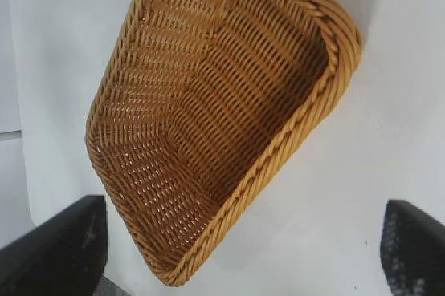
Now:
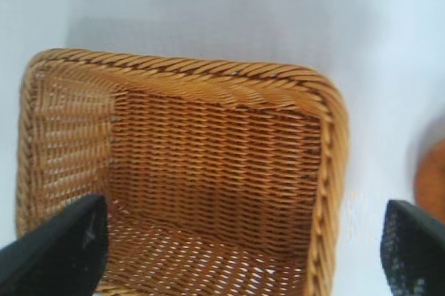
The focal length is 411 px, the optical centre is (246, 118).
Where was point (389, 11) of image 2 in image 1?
out of view
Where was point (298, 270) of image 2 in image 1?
hidden
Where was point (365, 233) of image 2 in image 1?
out of view
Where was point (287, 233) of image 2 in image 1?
hidden
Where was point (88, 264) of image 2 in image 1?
on the gripper
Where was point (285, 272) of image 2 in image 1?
hidden
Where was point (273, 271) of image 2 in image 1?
hidden
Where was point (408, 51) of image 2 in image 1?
out of view
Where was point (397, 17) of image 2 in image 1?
out of view
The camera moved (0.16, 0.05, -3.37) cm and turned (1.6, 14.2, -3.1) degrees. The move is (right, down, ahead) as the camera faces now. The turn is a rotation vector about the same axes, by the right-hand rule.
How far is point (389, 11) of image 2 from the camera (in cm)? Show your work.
In image 1: out of view, so can't triangulate
Depth by eye ≈ 29.5 cm
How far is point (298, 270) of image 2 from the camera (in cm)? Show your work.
In image 1: hidden, so can't triangulate
Depth by eye ≈ 30.6 cm
